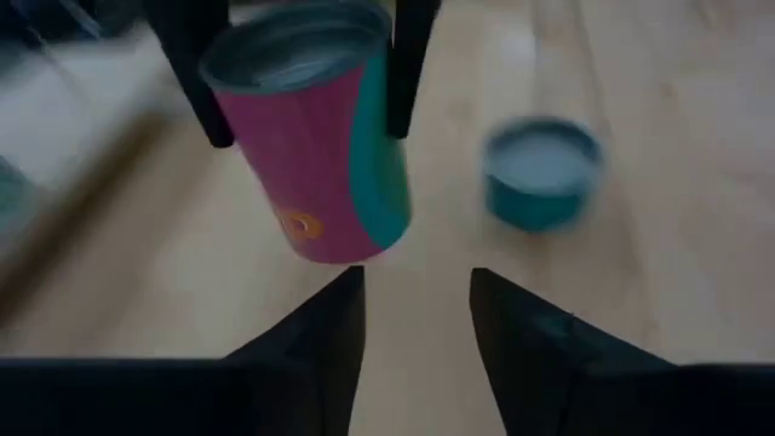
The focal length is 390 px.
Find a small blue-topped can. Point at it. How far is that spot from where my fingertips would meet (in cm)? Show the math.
Where the fingertips would meet: pixel (426, 290), depth: about 11.0 cm
Small blue-topped can: pixel (541, 155), depth: about 21.3 cm
Forward = object depth - fingertip depth = 21.3 - 11.0 = 10.3 cm
Right of the fingertips: about 7.3 cm
Down from the fingertips: about -5.5 cm
Straight-line distance = sqrt(forward^2 + right^2 + down^2) = sqrt(10.3^2 + 7.3^2 + (-5.5)^2) = 13.8 cm
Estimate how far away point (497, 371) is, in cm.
8.8
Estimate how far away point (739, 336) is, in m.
0.170
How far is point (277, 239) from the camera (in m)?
0.245
